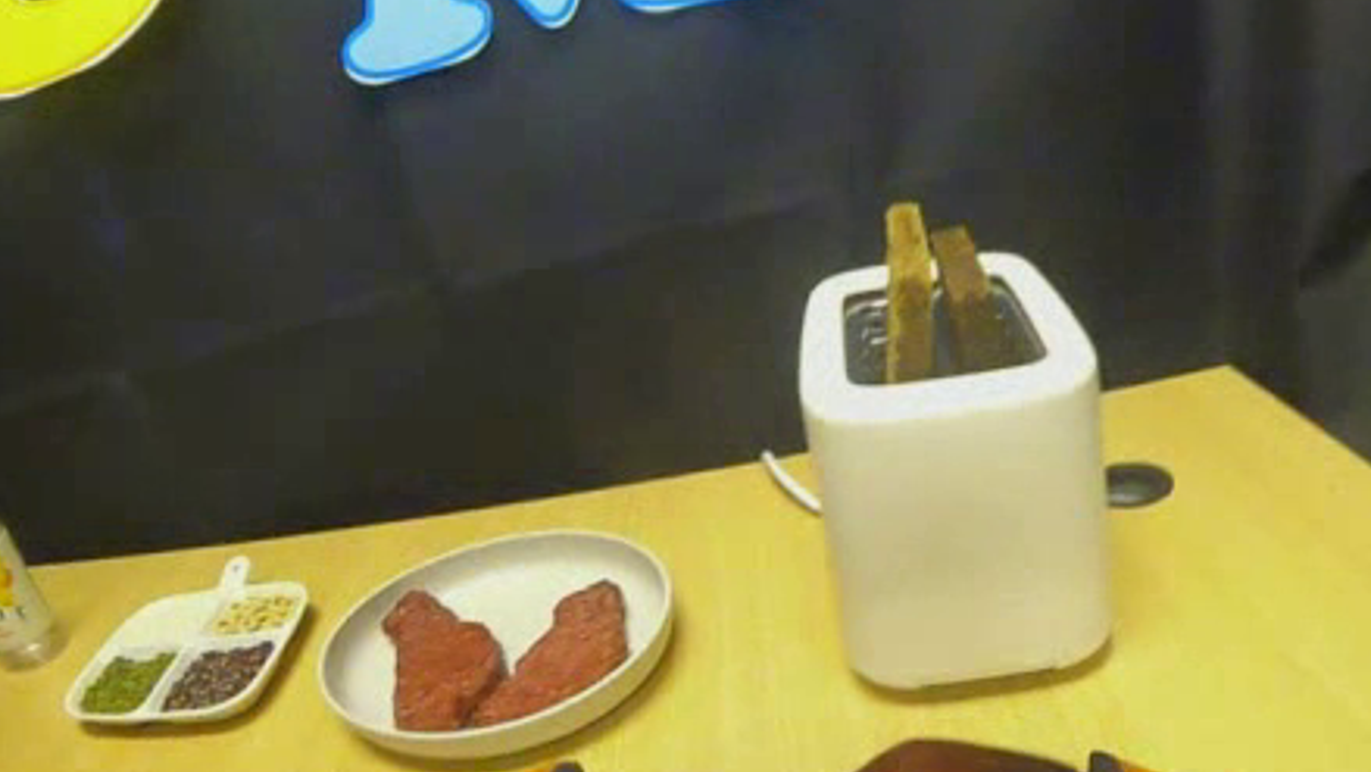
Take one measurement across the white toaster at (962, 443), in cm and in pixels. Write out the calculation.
Real size ≈ 10.7 cm
Edge pixels: (814, 463), (1099, 425)
Size in the image = √((1099 − 814)² + (463 − 425)²) = 288 px
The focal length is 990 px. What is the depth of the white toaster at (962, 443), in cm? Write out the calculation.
Distance = focal length × real size / size in the image = 990 × 10.7 / 288 = 36.8 cm
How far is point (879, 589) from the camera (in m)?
0.39
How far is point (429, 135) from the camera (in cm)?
68.0
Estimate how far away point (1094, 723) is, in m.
0.37
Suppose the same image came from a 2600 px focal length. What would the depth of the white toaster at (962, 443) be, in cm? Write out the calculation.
Distance = focal length × real size / size in the image = 2600 × 10.7 / 288 = 96.6 cm
